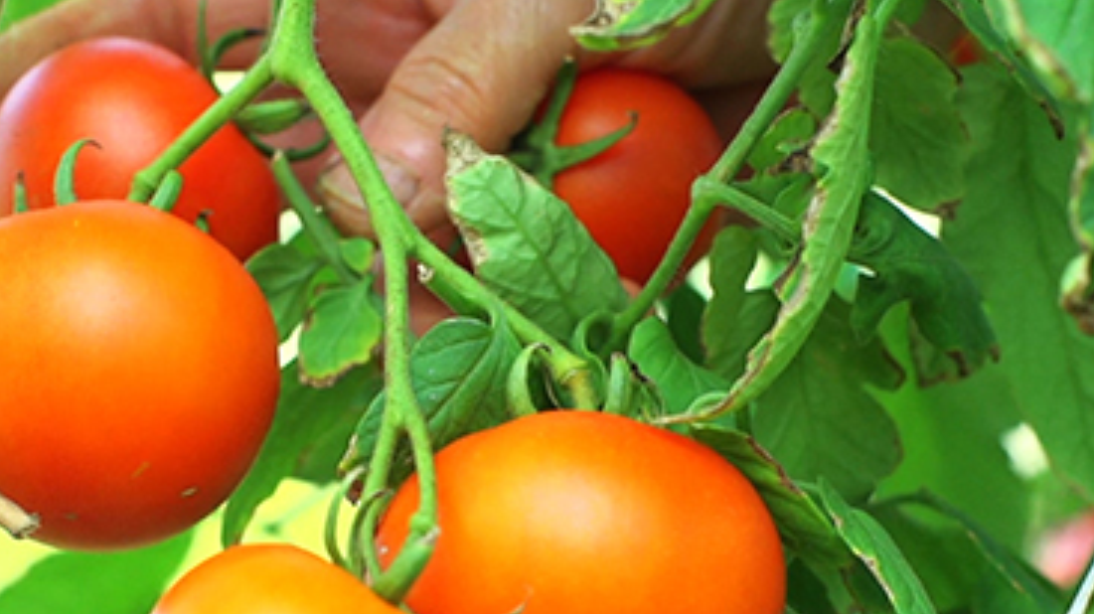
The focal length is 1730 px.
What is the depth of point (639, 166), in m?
0.600
